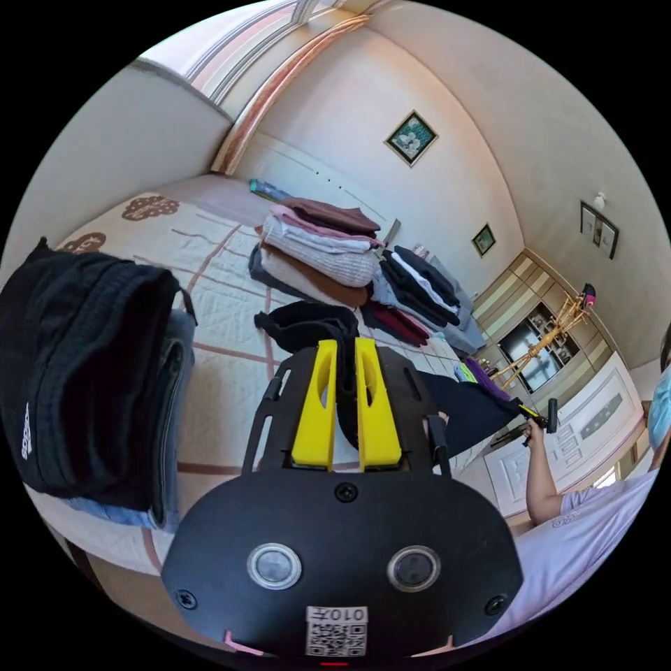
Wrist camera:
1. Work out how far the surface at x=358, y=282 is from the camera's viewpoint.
0.67 meters.
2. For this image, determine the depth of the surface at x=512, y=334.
3.57 meters.
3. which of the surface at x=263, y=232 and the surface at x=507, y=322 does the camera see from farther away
The surface at x=507, y=322.
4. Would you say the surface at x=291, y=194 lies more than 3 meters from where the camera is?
No.
